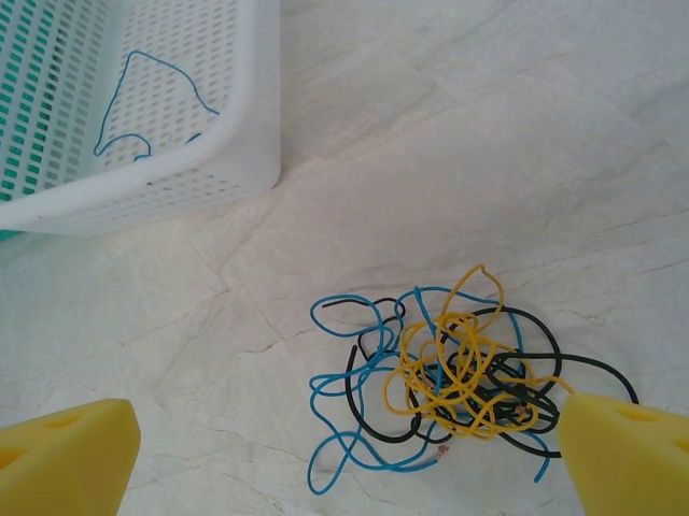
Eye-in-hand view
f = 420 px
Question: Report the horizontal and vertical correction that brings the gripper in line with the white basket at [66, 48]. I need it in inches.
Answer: Depth aside, aligning with the white basket needs a move of 10.0 inches to the left and 3.0 inches up.

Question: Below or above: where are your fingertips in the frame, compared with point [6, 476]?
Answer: The fingertips appear above point [6, 476] in the frame.

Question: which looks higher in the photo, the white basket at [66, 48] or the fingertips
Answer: In the photo, the white basket at [66, 48] appears higher than the fingertips.

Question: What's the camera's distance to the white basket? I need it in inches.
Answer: The white basket has a depth from the camera of 15.1 inches.

